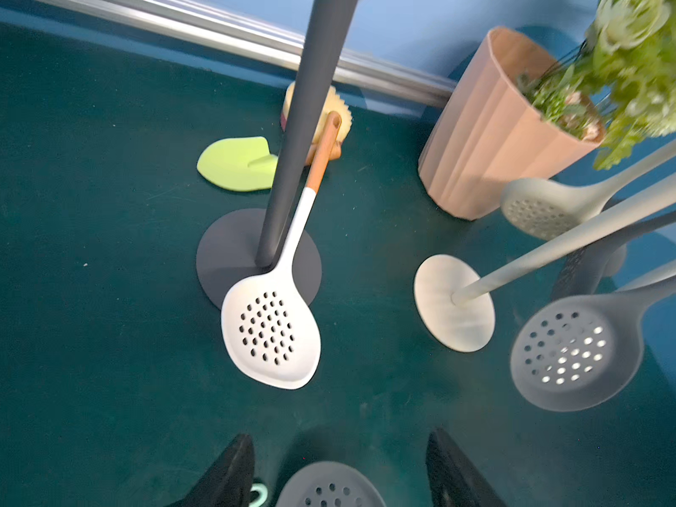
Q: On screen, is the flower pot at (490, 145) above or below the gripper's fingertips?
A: above
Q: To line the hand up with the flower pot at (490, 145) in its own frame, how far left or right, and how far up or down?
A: right 192 mm and up 63 mm
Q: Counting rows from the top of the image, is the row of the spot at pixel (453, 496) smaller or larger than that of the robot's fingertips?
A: larger
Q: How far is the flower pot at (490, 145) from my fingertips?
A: 387 mm
